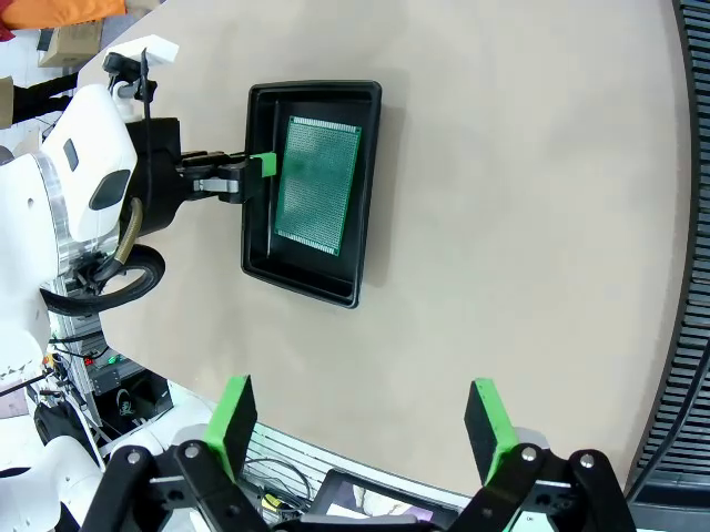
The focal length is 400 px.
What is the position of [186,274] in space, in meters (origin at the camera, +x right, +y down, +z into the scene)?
(-0.227, -0.004, 0.507)

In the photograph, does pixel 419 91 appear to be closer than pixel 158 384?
Yes

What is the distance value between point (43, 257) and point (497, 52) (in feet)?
1.12

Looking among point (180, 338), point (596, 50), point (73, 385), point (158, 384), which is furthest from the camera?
point (158, 384)

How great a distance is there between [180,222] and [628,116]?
0.51 m

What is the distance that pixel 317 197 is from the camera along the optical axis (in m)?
0.36

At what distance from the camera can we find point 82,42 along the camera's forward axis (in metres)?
1.89

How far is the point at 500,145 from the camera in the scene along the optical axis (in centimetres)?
27.1

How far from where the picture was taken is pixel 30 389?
6.263 feet

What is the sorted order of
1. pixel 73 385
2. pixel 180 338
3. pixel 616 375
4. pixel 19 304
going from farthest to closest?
1. pixel 73 385
2. pixel 180 338
3. pixel 616 375
4. pixel 19 304

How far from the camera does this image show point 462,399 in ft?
1.11

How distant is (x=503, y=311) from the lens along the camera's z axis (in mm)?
301

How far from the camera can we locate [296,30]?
1.089ft

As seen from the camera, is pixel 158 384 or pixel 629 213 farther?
pixel 158 384

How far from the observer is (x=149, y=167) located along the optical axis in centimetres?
23.4

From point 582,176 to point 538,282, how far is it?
0.284ft

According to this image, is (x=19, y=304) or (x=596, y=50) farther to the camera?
(x=596, y=50)

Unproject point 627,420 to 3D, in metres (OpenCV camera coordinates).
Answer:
(0.227, 0.119, 0.260)

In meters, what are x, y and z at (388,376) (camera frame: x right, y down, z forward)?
(0.034, 0.096, 0.374)

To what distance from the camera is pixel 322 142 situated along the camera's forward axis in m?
0.35

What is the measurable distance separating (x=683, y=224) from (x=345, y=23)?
12.64 inches

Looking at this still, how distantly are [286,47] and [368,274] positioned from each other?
0.782 feet

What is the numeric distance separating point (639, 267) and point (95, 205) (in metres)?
0.36
